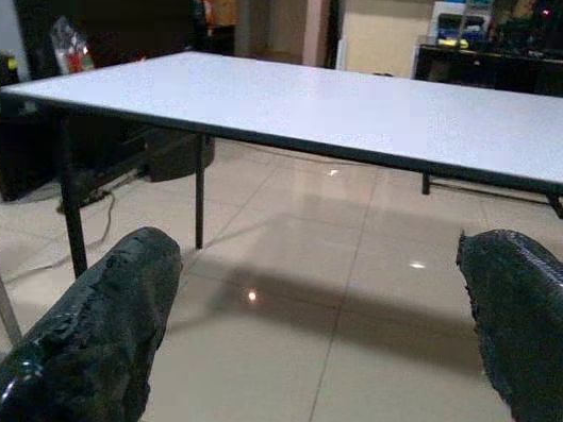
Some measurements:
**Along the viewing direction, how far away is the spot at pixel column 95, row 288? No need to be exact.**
I'd say 7 centimetres.

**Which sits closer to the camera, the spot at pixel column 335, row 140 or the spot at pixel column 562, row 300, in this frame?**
The spot at pixel column 562, row 300 is nearer the lens.

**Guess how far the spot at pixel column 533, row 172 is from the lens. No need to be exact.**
It's about 53 centimetres away.

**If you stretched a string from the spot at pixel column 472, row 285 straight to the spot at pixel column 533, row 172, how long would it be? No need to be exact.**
~52 centimetres

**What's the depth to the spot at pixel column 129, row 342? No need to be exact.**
Approximately 7 centimetres.

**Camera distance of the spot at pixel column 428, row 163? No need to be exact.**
56 centimetres or so.

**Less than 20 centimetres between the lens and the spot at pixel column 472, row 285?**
Yes.

